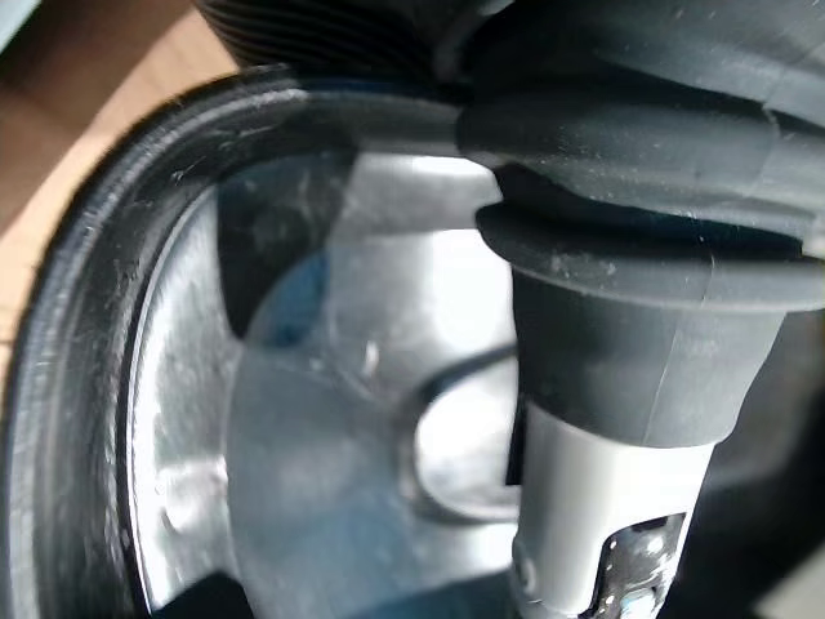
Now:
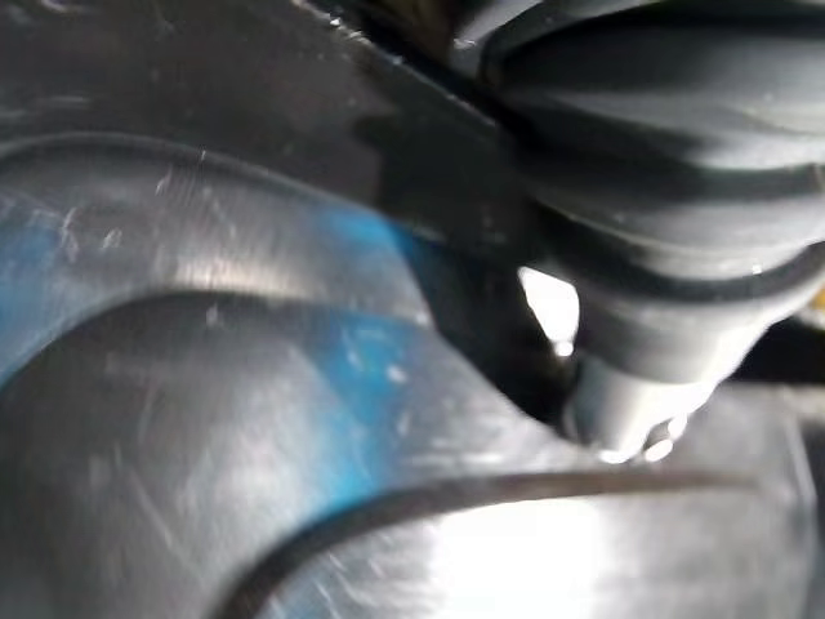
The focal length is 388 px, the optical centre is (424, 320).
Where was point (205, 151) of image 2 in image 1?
moved
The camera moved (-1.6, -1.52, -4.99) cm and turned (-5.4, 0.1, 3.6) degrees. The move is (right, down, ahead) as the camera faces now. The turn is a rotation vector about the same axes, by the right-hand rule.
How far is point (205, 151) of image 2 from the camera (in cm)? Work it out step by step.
Same point in image 1: it moved, so can't triangulate
Estimated depth ≈ 7.3 cm
